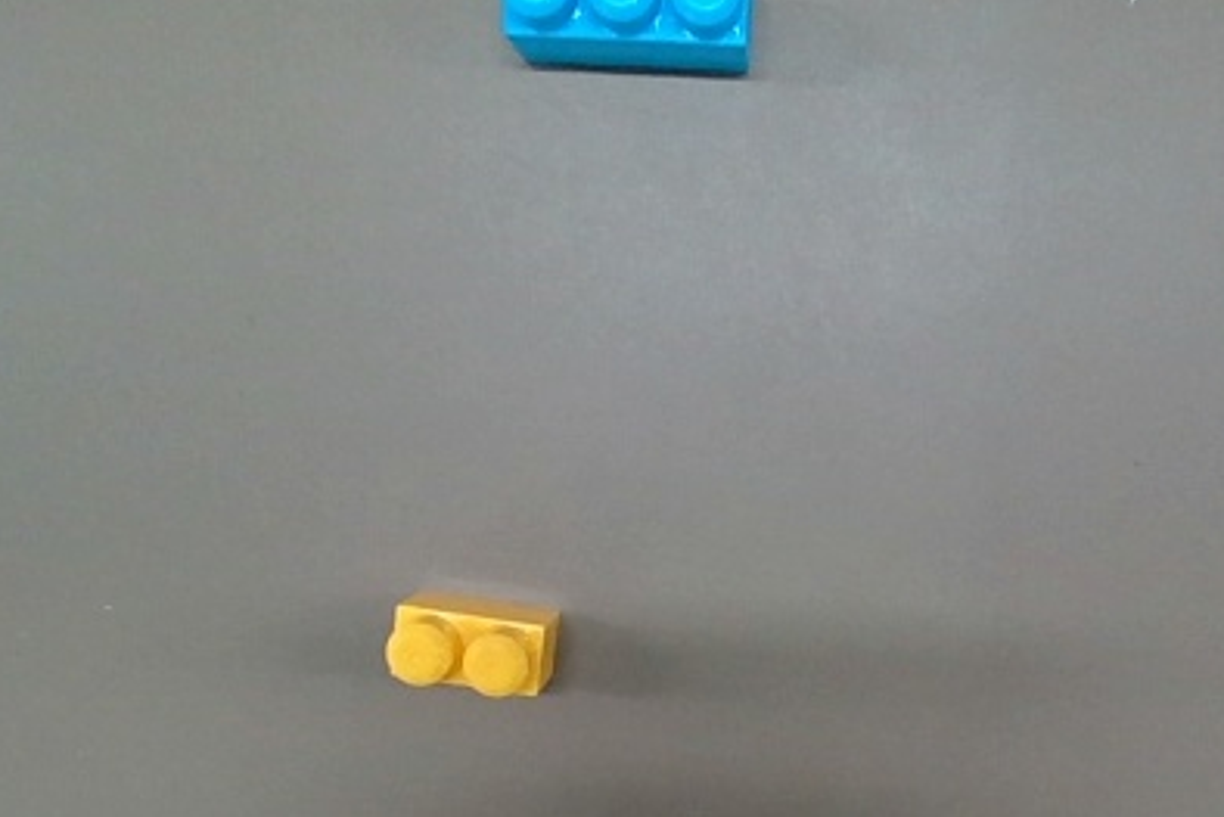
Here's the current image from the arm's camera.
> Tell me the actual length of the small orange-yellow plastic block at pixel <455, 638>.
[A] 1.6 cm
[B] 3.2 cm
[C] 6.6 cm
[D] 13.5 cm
[C] 6.6 cm
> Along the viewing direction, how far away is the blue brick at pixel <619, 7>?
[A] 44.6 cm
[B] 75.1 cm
[A] 44.6 cm
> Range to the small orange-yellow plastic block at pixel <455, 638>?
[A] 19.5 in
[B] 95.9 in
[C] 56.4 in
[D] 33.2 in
[A] 19.5 in
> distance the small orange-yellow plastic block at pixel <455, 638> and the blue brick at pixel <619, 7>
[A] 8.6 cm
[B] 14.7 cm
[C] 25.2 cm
[C] 25.2 cm
